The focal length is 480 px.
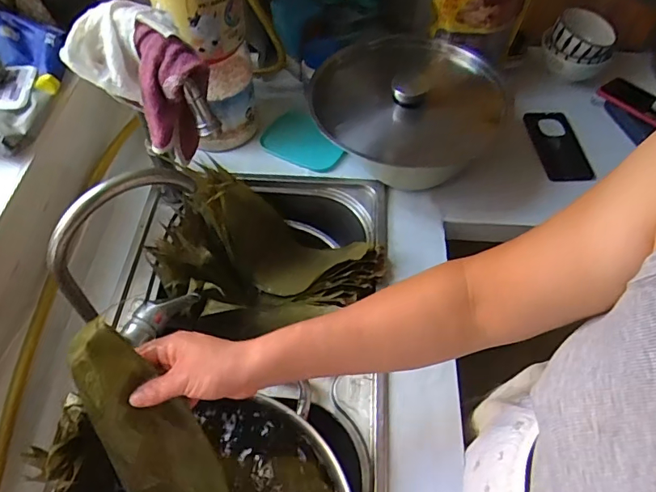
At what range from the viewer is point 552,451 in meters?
0.33

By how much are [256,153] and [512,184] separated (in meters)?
0.44

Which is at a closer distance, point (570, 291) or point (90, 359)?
point (570, 291)

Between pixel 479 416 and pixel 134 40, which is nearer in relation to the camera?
pixel 134 40

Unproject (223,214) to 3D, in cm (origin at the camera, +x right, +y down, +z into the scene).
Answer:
(-15.4, -4.6, 71.3)

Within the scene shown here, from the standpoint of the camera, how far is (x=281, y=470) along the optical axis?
0.56 meters

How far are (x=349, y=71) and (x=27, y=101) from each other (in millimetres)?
491

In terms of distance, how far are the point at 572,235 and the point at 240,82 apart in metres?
0.60

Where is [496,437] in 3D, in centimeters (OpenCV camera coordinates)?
(16.3, 18.6, 47.0)

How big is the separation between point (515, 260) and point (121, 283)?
584 mm

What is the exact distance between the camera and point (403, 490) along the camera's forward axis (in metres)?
0.56

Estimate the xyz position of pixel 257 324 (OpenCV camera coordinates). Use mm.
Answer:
(-110, 122, 754)

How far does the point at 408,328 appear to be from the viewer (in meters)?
0.43

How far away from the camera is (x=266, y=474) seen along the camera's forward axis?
541 mm

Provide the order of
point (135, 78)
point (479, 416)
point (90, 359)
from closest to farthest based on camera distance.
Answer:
point (90, 359) → point (135, 78) → point (479, 416)

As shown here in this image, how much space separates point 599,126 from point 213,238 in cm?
72.8

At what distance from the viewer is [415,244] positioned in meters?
0.74

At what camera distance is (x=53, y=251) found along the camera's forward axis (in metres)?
0.43

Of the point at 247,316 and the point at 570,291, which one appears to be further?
the point at 247,316

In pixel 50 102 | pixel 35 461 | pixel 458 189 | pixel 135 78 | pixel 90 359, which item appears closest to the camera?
pixel 90 359

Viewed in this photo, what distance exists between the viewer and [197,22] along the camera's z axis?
0.66 metres

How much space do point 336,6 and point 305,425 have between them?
0.73m

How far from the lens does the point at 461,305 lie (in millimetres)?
417
